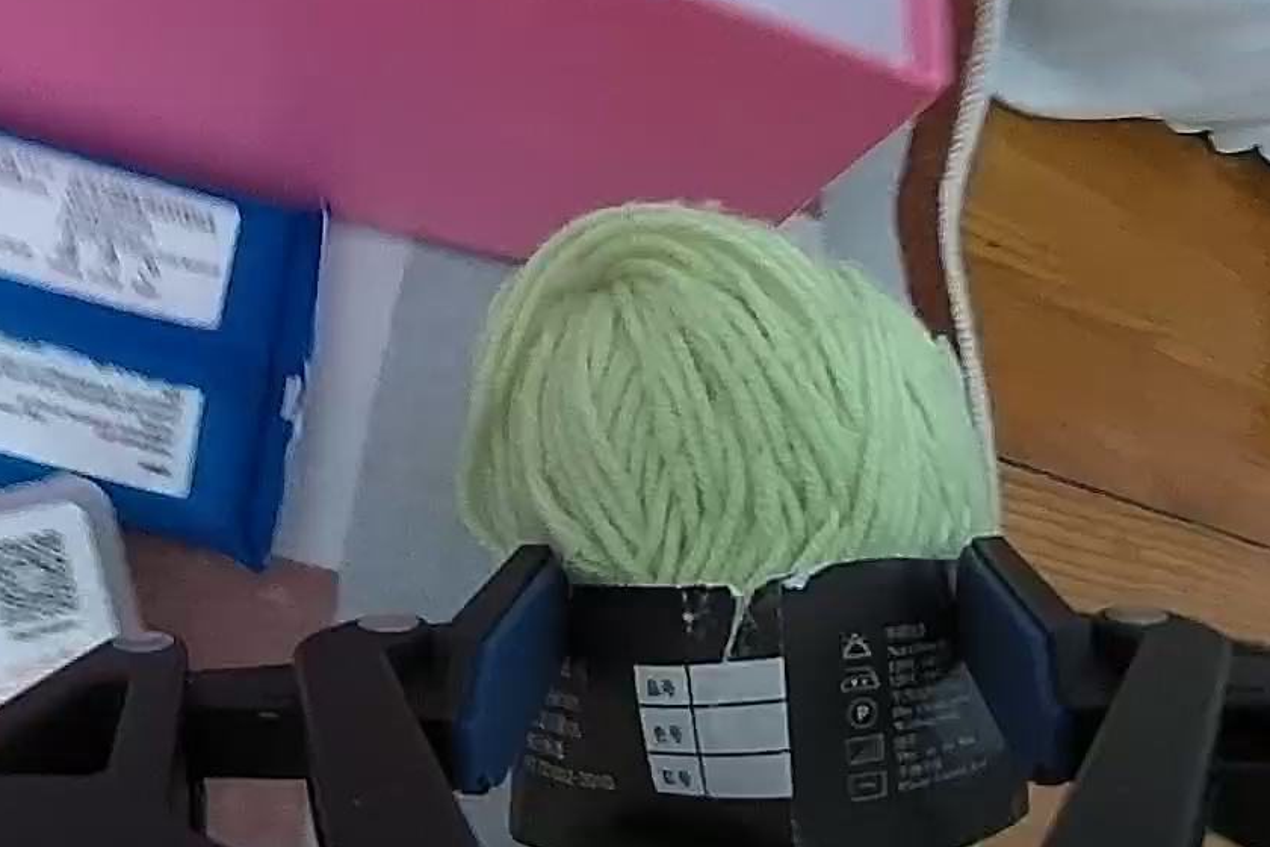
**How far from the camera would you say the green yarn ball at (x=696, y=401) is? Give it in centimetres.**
Approximately 14.4 cm

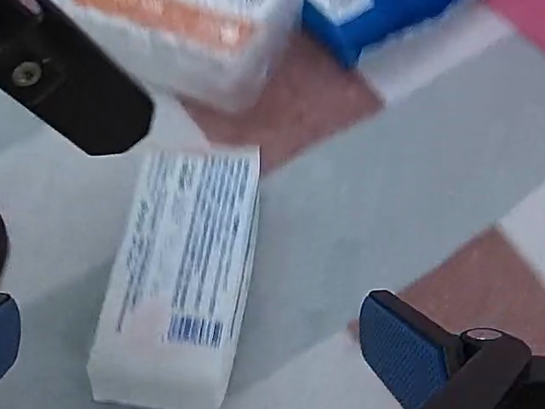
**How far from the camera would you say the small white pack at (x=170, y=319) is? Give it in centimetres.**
Approximately 18.5 cm

